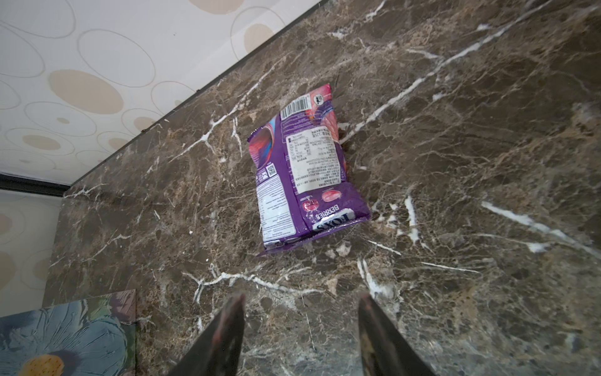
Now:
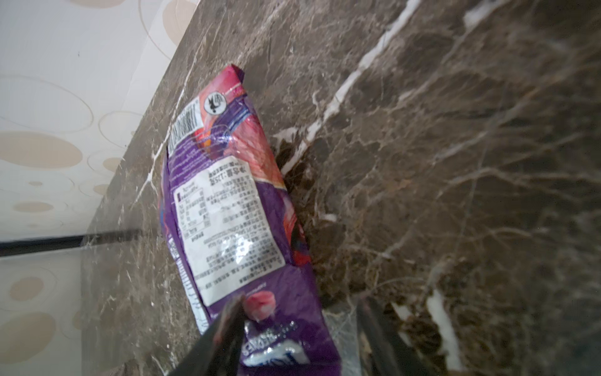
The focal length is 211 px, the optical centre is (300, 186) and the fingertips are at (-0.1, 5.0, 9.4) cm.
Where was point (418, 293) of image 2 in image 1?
[401, 198]
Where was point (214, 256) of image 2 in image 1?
[311, 169]
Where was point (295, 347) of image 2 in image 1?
[349, 210]
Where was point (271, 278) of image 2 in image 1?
[335, 186]
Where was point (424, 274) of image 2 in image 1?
[405, 190]
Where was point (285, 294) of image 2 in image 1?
[344, 190]
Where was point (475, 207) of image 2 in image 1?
[427, 164]
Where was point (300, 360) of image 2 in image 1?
[350, 217]
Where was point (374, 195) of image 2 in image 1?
[387, 158]
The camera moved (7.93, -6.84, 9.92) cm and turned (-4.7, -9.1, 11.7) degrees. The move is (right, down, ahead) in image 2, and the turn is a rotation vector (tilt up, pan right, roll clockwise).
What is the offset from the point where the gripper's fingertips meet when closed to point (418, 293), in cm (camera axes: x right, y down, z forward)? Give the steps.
In image 1: (401, 198)
Lens distortion: small
Corrected for the turn = (401, 198) rotated by (4.7, 9.1, -11.7) degrees = (445, 155)
Disparity in y = 155 − 293 = -138 px
Pixels from centre = 155 − 186 = -31 px
Depth = (focal length × move down − pixels from centre × move ahead) / disparity = (211 × (-6.84) − (-31) × 9.92) / (-138) = (-1443.24 − (-307.52)) / (-138) = -1135.72 / (-138) = 8.2 cm
Right of the camera ≈ 4.6 cm
Down from the camera ≈ 3.9 cm
From the fingertips = (right, down, depth) − fingertips = (4.6, 3.9, 8.2) − (-0.1, 5.0, 9.4) = (4.7, -1.1, -1.2) cm
Between the fingers? maybe
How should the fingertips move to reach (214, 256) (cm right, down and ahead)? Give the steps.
In image 1: (311, 169)
Lens distortion: small
Corrected for the turn = (311, 169) rotated by (4.7, 9.1, -11.7) degrees = (340, 146)
Disparity in x = 340 − 214 = 126 px
Pixels from centre = 340 − 300 = 40 px
Depth = (focal length × move right − pixels from centre × move ahead) / disparity = (211 × 7.93 − 40 × 9.92) / 126 = (1673.23 − 396.8) / 126 = 1276.43 / 126 = 10.1 cm
Right of the camera ≈ -4.1 cm
Down from the camera ≈ 3.2 cm
From the fingertips = (right, down, depth) − fingertips = (-4.1, 3.2, 10.1) − (-0.1, 5.0, 9.4) = (-4.0, -1.8, 0.7) cm
Between the fingers? maybe
